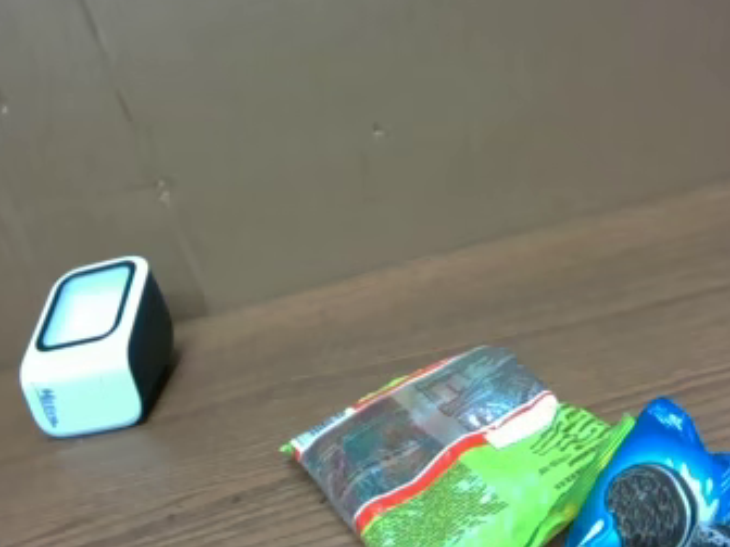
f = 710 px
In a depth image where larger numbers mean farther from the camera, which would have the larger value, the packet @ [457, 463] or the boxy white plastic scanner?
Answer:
the boxy white plastic scanner
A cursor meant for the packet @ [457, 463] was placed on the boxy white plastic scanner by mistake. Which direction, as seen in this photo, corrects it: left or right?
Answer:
right
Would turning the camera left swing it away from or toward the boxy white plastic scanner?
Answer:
toward
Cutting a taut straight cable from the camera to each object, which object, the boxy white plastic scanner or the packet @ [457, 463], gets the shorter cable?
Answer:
the packet
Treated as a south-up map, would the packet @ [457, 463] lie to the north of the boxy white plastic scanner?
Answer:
yes
